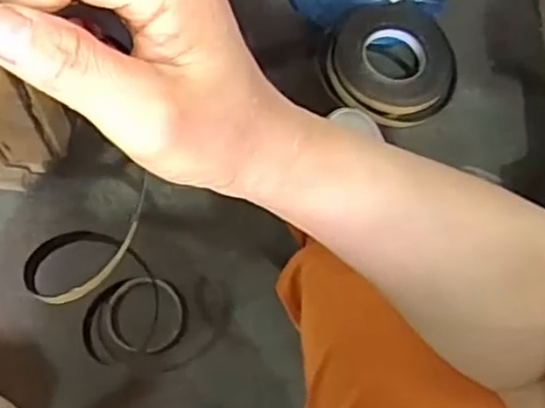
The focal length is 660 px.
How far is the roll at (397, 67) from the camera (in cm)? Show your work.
Opposite edges: (320, 64), (456, 64)
Actual span ≈ 17.4 cm
Span in the image = 456 − 320 = 136 px
Depth = focal length × actual span / span in the image = 660 × 17.4 / 136 = 84.4 cm
